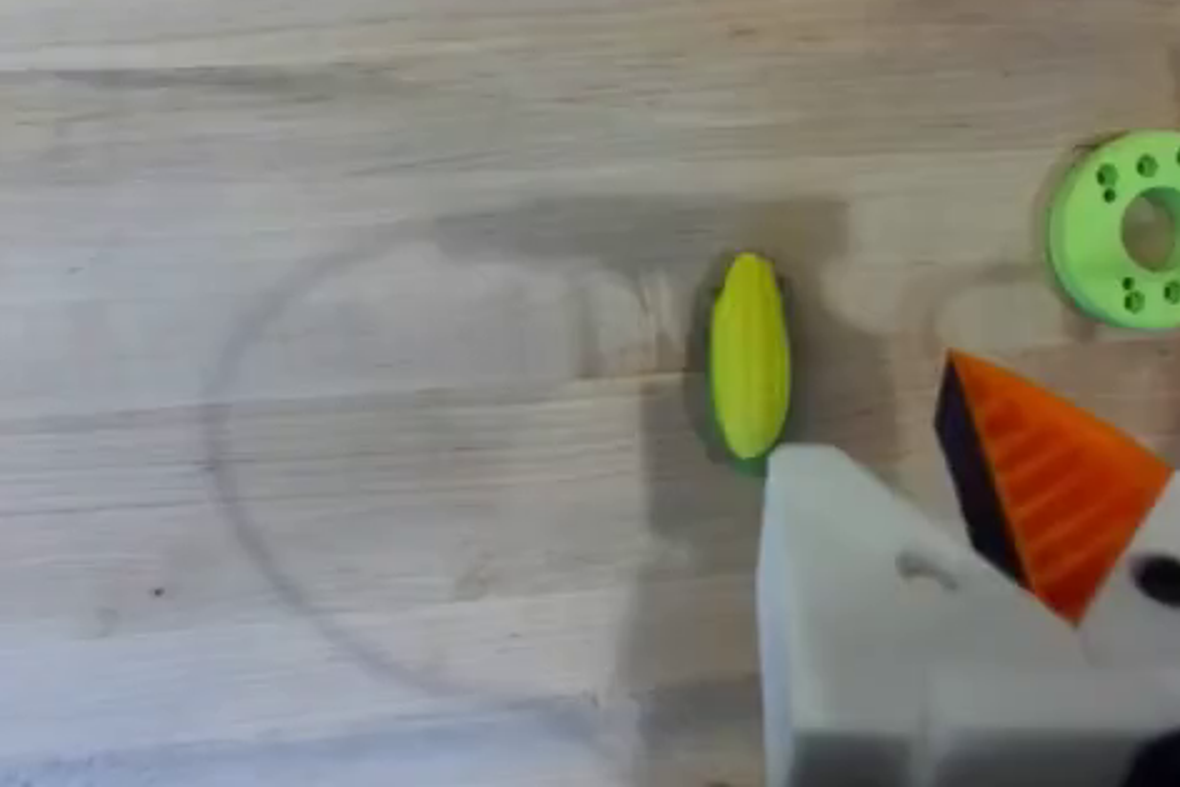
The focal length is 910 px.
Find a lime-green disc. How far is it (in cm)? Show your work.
Pixel: (1161, 166)
Edges: (1148, 131), (1148, 328)
Apparent size = 328 - 131 = 197 px
Real size ≈ 8.7 cm
Depth = focal length × real size / apparent size = 910 × 8.7 / 197 = 40.2 cm
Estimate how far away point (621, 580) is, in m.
0.397
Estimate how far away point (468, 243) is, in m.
0.385
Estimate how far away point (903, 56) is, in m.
0.406
